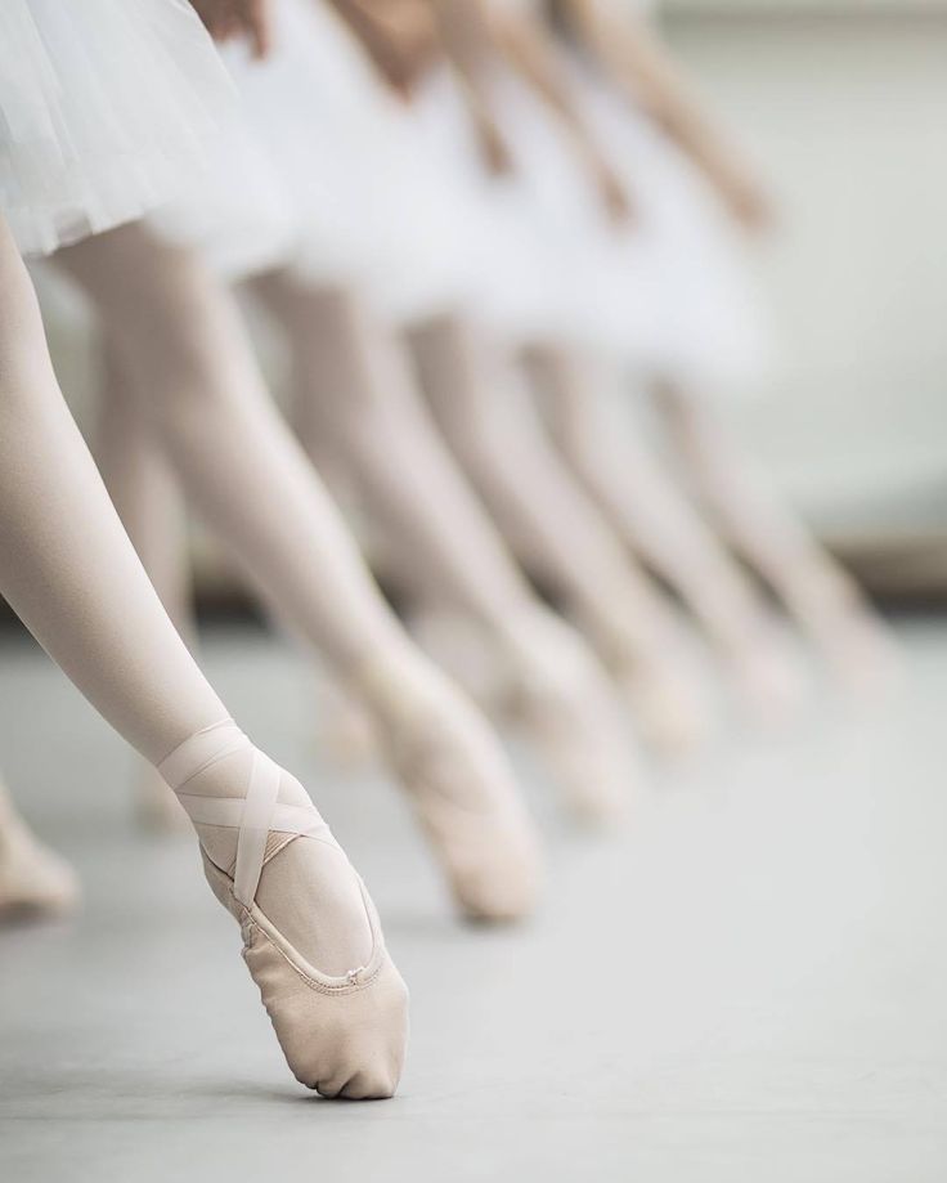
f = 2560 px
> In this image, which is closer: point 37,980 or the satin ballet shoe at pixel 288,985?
satin ballet shoe at pixel 288,985
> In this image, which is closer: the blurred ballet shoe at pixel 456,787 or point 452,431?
blurred ballet shoe at pixel 456,787
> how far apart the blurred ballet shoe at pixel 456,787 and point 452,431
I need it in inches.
31.4
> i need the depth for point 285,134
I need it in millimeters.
1911
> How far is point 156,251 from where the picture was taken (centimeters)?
157.0
